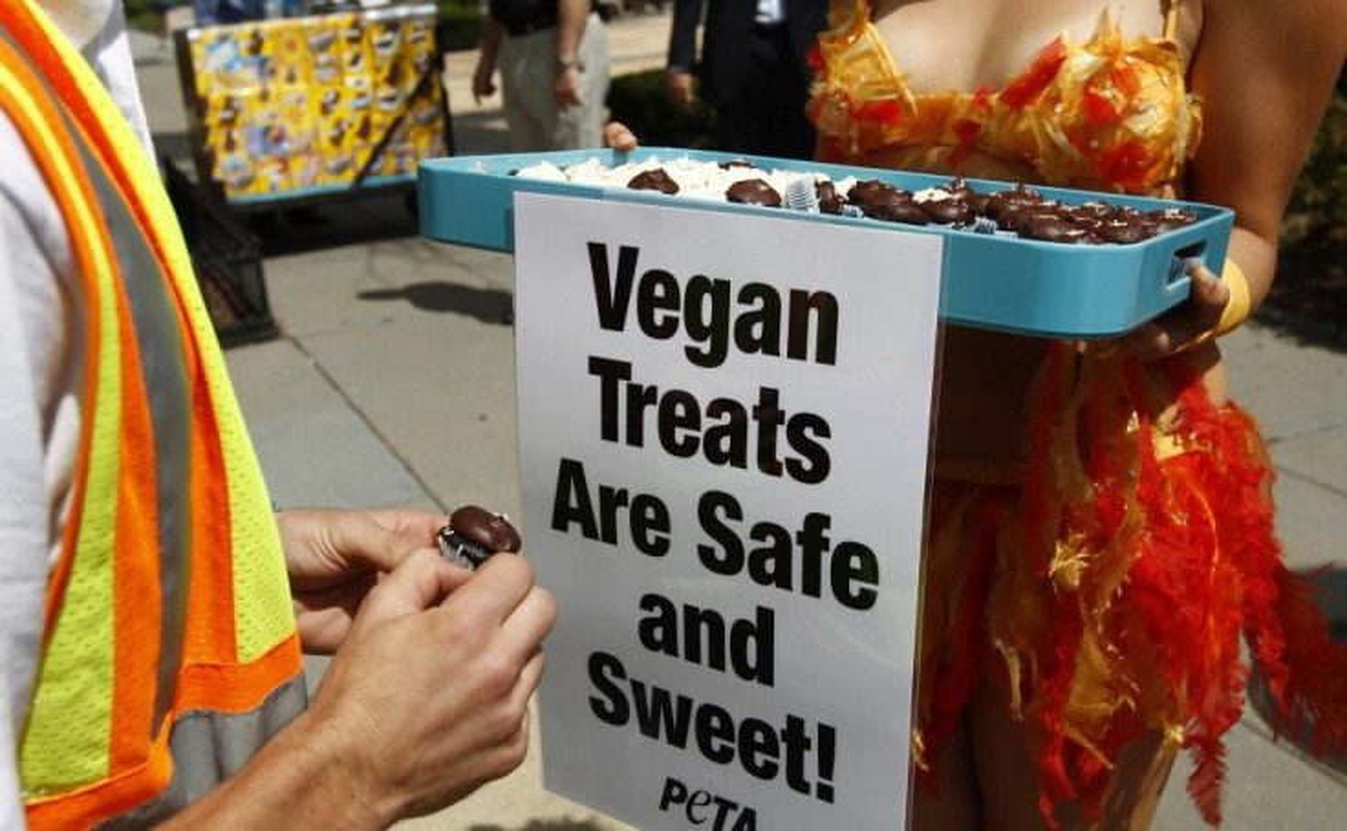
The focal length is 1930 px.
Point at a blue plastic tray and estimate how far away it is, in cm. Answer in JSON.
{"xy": [967, 257], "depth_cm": 108.5}
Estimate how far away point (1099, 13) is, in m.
1.268
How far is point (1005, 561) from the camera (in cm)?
126.8
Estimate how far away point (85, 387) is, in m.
0.922
